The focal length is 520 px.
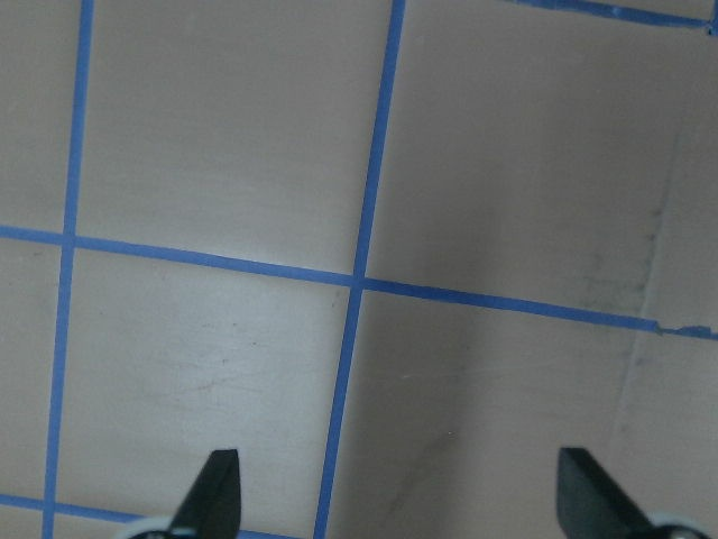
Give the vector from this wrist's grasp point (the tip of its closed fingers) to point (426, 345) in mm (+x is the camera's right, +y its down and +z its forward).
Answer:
(41, 6, 278)

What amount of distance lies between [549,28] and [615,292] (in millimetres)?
218

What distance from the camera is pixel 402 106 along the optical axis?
0.413 metres

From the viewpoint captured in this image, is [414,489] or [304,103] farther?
[414,489]

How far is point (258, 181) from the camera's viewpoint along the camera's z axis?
422mm

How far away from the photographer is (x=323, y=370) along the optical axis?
44.3 centimetres

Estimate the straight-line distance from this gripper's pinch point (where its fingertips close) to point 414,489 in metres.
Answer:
0.327

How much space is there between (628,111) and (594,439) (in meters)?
0.275

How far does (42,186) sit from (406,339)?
326mm

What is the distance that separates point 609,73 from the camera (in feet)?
1.338

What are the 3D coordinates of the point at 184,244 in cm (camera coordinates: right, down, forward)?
(-14.9, -2.0, 43.0)

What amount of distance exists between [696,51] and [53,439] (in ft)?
2.048

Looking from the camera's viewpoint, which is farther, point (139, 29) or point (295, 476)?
point (295, 476)

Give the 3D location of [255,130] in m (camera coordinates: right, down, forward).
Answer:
(-0.087, -0.111, 0.417)

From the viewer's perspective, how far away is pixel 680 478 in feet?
1.485

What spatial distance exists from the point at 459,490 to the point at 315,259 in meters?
0.238

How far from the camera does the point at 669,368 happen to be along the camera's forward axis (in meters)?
0.439

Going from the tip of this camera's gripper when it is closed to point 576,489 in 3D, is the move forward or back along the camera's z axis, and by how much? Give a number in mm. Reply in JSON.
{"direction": "back", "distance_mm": 28}

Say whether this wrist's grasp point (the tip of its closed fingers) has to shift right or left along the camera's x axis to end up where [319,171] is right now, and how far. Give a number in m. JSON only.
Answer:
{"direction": "left", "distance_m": 0.048}

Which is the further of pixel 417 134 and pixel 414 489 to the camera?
pixel 414 489

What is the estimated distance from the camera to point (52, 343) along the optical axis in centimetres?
44.2

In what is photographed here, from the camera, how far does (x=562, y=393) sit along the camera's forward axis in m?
0.443

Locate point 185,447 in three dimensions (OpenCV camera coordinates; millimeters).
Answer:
(-156, 156, 454)

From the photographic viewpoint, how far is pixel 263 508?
0.460 meters

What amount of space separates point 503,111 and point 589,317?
184 mm
